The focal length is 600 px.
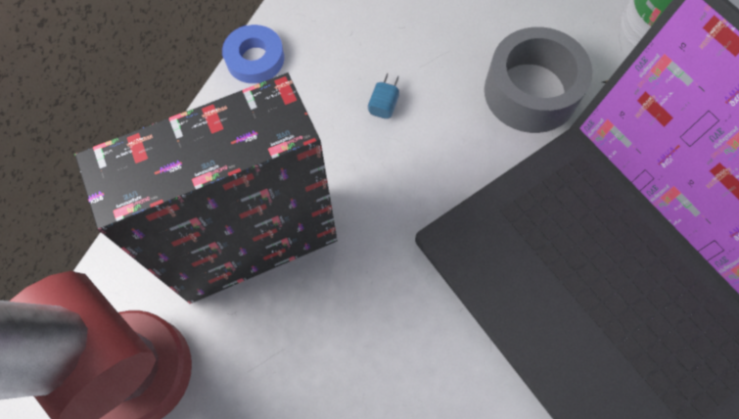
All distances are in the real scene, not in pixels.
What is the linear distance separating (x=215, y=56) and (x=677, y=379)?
3.118 ft

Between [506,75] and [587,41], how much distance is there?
14.5 centimetres

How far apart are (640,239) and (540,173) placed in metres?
0.118

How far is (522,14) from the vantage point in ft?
2.424

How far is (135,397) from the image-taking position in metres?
0.539

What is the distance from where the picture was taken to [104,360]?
0.419 m

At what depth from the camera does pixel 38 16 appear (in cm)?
73.5

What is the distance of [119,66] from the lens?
0.915 m

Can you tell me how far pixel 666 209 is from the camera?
0.613 meters

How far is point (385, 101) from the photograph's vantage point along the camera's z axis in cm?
66.4

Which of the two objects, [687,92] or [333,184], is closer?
[687,92]

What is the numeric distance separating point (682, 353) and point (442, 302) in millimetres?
227

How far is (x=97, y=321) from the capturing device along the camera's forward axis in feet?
1.436

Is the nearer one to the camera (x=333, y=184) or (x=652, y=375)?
(x=652, y=375)

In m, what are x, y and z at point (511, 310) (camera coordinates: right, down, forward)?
(0.138, 0.099, 0.591)

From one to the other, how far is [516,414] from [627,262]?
7.41 inches

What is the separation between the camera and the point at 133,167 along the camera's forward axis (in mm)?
418

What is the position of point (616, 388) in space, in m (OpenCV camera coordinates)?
(0.229, 0.166, 0.563)

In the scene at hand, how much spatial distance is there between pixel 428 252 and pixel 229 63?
0.316 m

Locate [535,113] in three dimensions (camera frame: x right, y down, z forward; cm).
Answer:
(17.5, -10.1, 64.0)
